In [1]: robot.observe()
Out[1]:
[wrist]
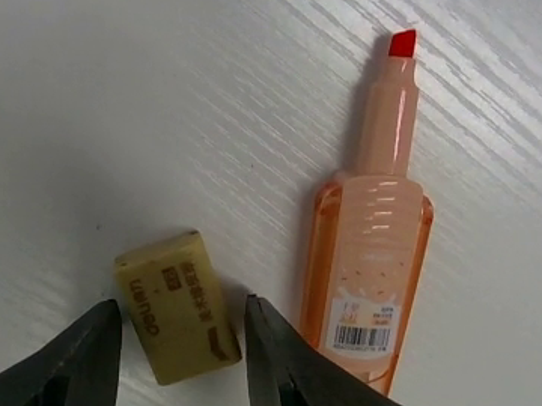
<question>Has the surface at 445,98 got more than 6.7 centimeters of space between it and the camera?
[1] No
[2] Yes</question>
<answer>[2]</answer>
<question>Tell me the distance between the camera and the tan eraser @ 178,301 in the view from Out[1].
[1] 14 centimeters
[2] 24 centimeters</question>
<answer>[1]</answer>
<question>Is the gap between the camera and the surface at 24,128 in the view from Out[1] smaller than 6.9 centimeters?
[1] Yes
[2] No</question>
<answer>[2]</answer>
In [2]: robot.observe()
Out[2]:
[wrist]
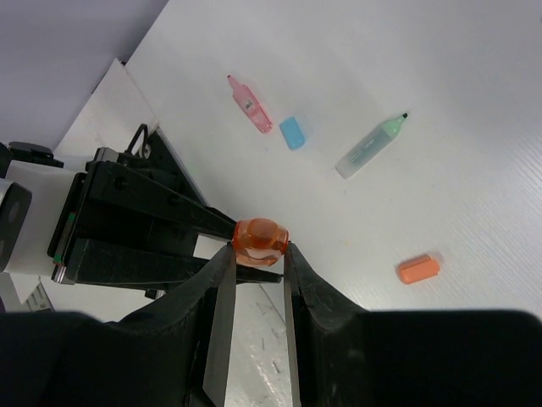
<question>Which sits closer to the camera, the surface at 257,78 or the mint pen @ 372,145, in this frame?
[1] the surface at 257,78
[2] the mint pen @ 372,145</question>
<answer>[2]</answer>
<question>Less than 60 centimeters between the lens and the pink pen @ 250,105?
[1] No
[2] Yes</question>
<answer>[2]</answer>
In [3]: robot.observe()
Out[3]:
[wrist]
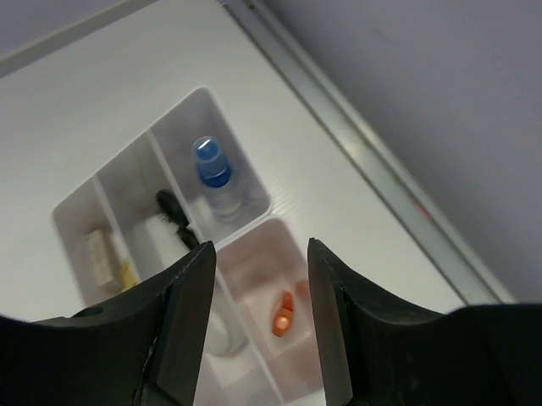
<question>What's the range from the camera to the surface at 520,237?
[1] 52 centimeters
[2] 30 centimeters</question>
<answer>[2]</answer>
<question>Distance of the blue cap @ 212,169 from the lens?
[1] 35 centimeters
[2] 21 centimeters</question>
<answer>[2]</answer>
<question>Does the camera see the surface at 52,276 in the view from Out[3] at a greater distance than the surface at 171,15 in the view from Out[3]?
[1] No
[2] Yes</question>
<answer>[1]</answer>
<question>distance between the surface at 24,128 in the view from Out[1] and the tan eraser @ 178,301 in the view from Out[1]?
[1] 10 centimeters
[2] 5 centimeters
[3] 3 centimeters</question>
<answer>[2]</answer>
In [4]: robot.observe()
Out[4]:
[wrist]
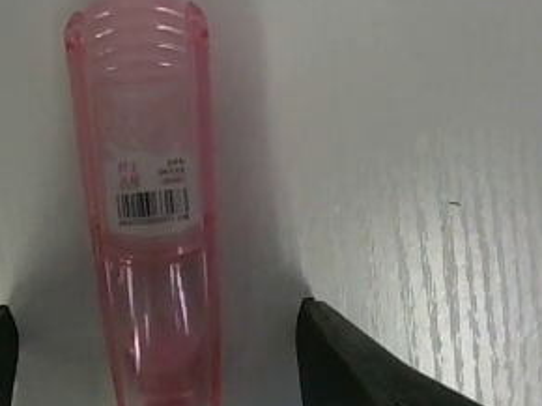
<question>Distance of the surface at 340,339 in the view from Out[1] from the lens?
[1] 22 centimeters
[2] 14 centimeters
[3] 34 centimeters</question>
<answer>[2]</answer>
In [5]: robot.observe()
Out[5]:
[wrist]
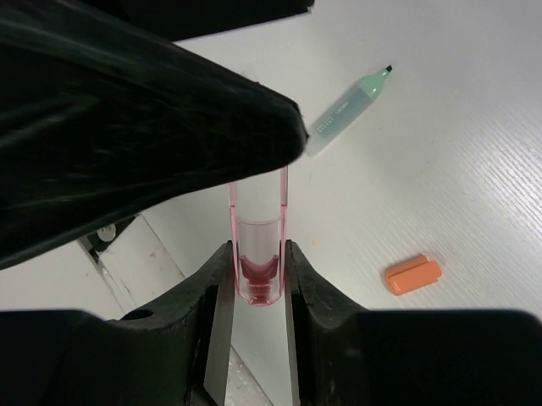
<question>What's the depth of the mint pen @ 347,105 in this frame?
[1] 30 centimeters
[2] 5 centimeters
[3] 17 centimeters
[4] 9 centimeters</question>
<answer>[1]</answer>
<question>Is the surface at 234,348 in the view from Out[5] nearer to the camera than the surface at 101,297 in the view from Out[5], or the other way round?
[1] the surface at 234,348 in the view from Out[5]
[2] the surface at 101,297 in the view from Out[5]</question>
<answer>[1]</answer>
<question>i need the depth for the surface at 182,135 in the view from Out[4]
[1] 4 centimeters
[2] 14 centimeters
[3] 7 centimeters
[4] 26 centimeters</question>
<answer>[2]</answer>
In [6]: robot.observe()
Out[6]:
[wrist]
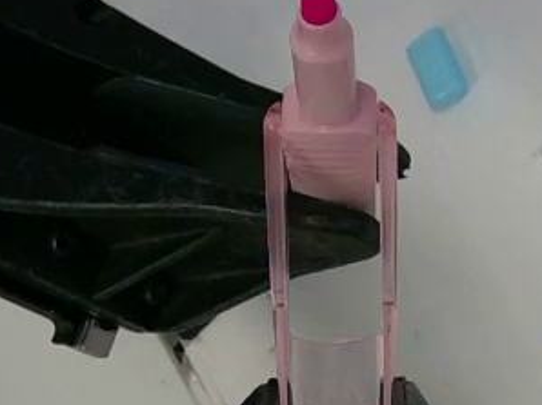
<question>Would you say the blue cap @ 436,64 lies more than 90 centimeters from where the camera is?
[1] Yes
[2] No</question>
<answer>[2]</answer>
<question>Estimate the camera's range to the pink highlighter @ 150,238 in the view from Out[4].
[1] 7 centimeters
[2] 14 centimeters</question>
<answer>[2]</answer>
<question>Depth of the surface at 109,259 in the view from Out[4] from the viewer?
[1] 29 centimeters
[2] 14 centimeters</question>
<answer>[2]</answer>
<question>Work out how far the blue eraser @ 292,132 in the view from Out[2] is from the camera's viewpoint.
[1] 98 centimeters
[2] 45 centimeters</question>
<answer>[2]</answer>
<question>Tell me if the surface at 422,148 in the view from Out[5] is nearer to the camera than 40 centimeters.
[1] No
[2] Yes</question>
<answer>[2]</answer>
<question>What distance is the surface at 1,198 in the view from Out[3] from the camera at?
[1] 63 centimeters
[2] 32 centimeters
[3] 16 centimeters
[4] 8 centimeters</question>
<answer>[2]</answer>
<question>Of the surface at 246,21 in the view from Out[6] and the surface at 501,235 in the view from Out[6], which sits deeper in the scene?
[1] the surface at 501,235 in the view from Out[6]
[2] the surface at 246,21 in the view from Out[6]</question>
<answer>[2]</answer>
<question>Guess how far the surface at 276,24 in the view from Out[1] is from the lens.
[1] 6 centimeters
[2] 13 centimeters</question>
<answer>[2]</answer>
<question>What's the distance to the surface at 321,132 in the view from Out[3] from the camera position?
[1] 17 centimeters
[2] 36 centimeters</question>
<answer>[2]</answer>
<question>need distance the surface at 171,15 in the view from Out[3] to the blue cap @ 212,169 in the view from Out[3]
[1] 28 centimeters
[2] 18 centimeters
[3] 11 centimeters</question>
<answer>[1]</answer>
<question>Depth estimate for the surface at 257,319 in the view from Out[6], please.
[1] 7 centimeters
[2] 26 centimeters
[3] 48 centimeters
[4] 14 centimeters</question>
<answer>[3]</answer>
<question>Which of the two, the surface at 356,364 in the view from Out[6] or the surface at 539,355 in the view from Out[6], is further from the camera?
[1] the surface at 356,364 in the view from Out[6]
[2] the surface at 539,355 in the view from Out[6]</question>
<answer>[2]</answer>
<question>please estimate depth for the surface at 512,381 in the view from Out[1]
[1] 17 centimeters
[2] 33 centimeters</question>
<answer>[1]</answer>
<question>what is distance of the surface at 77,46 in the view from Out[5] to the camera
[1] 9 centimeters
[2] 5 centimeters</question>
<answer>[2]</answer>
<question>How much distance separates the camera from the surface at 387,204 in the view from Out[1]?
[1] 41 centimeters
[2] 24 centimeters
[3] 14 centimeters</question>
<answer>[3]</answer>
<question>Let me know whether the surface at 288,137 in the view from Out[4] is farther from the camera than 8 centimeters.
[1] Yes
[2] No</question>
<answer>[1]</answer>
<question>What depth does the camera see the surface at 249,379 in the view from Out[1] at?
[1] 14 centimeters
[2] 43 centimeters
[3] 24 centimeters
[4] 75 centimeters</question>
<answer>[1]</answer>
